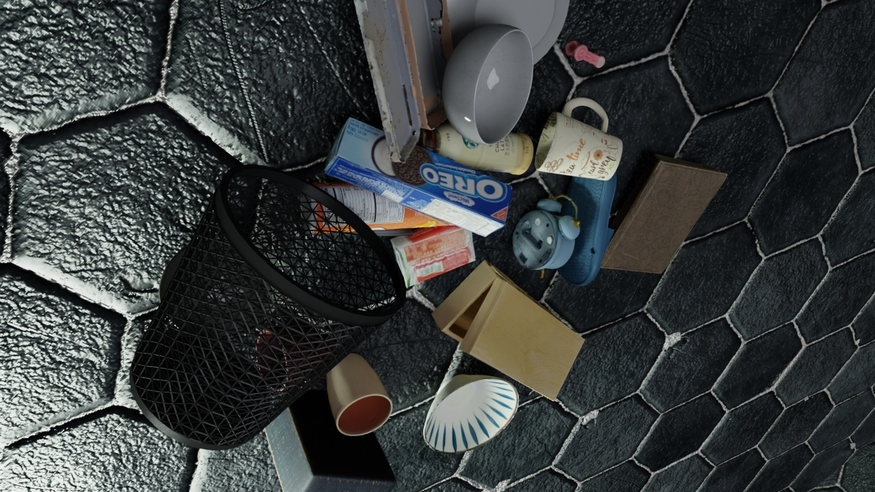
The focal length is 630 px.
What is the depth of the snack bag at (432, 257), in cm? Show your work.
Endpoints: (398, 264), (472, 238)
Physical size ≈ 11.3 cm
Apparent size = √((472 - 398)² + (264 - 238)²) = 78 px
Distance from the camera = focal length × physical size / apparent size = 630 × 11.3 / 78 = 91.3 cm
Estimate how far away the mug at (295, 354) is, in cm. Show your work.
Endpoints: (255, 343), (335, 343)
Physical size ≈ 11.2 cm
Apparent size = 335 - 255 = 80 px
Distance from the camera = focal length × physical size / apparent size = 630 × 11.2 / 80 = 88.2 cm
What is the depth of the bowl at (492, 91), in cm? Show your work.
Endpoints: (487, 25), (487, 143)
Physical size ≈ 13.8 cm
Apparent size = 143 - 25 = 118 px
Distance from the camera = focal length × physical size / apparent size = 630 × 13.8 / 118 = 73.7 cm
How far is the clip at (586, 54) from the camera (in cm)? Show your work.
Endpoints: (566, 45), (604, 65)
Physical size ≈ 5.6 cm
Apparent size = √((604 - 566)² + (65 - 45)²) = 43 px
Distance from the camera = focal length × physical size / apparent size = 630 × 5.6 / 43 = 82.0 cm
